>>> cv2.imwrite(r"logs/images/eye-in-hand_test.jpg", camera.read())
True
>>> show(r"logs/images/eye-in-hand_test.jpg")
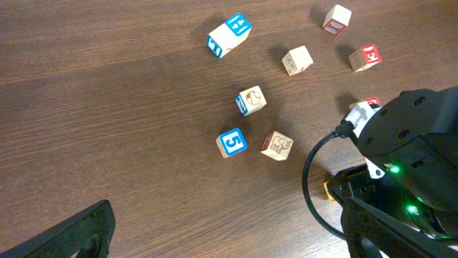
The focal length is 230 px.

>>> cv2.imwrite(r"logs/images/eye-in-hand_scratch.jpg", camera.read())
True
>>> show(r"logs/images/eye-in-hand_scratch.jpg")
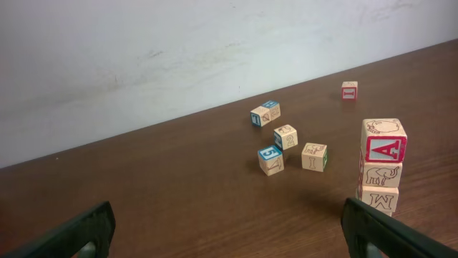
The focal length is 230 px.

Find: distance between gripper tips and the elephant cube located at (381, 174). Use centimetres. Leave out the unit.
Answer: 18.9
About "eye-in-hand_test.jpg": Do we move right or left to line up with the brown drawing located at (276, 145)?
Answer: right
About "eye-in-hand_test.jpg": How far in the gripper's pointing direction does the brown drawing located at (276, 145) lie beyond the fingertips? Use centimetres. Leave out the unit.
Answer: 20.4
